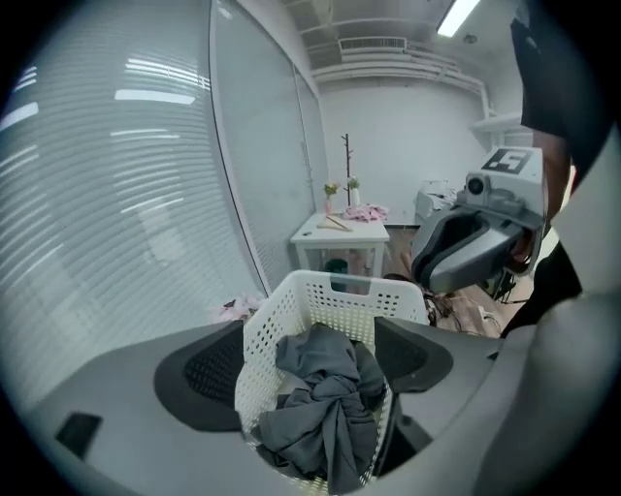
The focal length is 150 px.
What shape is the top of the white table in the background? Rectangular
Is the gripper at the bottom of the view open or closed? Open, around the basket
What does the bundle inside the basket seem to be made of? Dark grey fabric
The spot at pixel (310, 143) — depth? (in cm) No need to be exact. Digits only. 136
